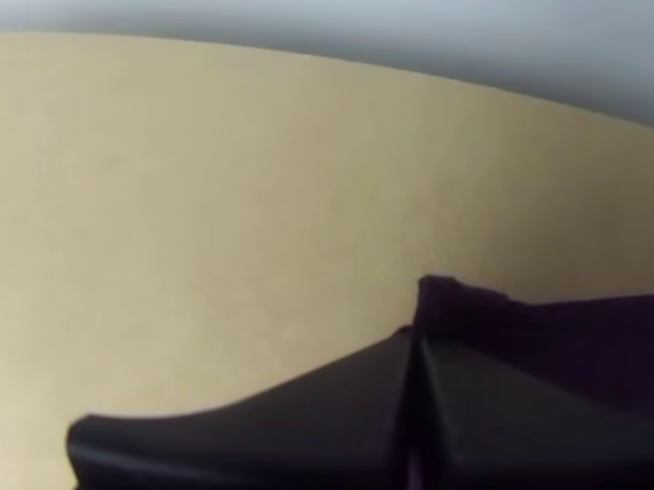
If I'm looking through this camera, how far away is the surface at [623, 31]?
31.1 centimetres

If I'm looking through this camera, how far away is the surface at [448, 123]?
22.6 centimetres

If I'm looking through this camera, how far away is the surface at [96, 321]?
16.6 centimetres

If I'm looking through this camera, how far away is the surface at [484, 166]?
21.7 centimetres

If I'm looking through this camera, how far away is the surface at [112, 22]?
35.5 centimetres

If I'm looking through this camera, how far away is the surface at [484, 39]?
34.1 centimetres

